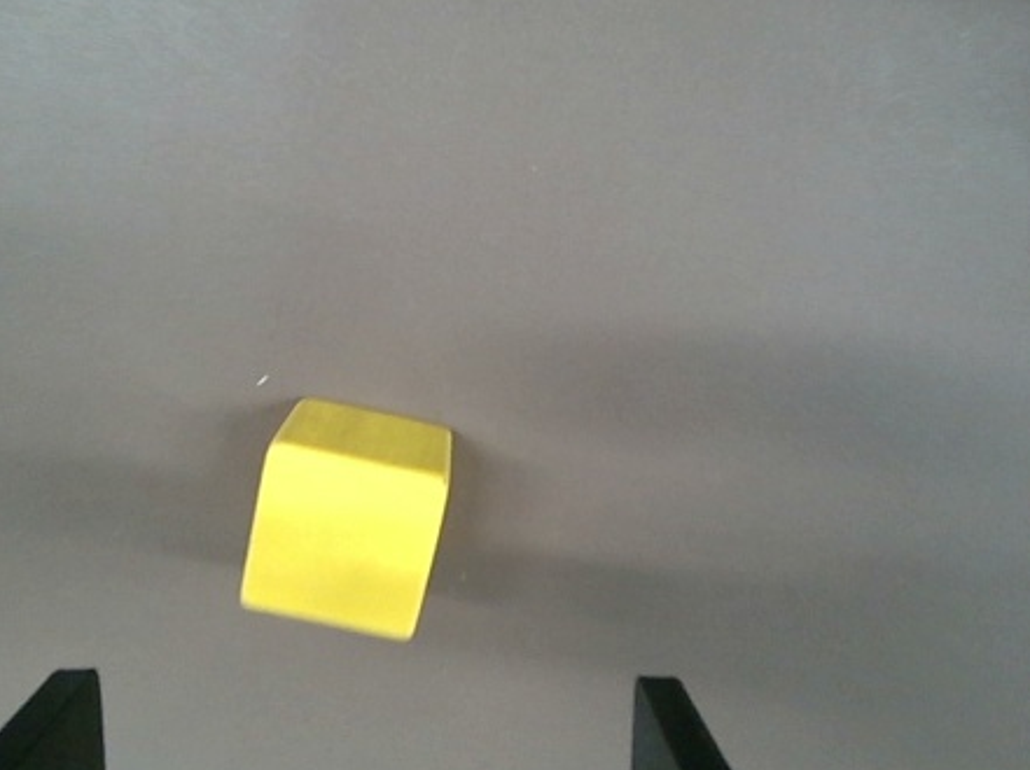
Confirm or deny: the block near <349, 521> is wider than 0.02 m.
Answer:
yes
